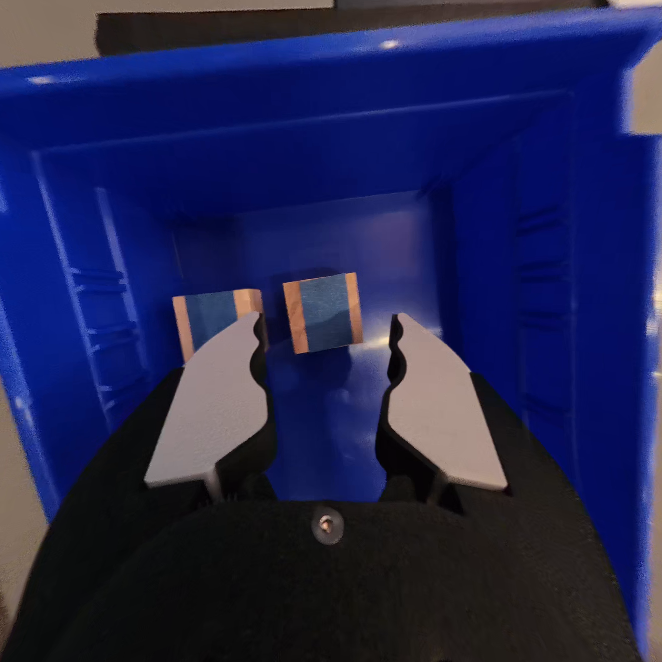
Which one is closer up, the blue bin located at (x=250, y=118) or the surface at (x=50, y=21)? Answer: the blue bin located at (x=250, y=118)
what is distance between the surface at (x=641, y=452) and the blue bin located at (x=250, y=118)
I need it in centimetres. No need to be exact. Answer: 19 cm
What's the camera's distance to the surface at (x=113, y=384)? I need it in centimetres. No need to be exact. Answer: 12 cm
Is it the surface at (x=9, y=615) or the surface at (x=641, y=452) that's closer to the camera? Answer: the surface at (x=641, y=452)
